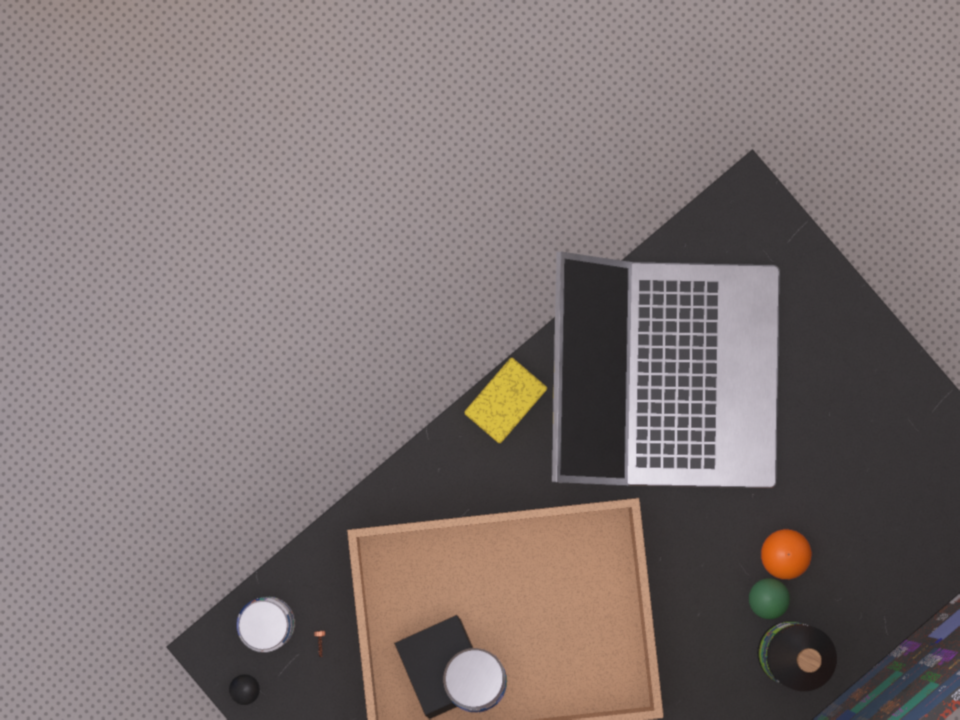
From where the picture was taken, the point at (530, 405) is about 4.92m away.
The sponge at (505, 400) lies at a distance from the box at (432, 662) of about 0.38m.
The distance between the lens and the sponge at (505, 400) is 4.92m.
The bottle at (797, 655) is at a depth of 4.64m.
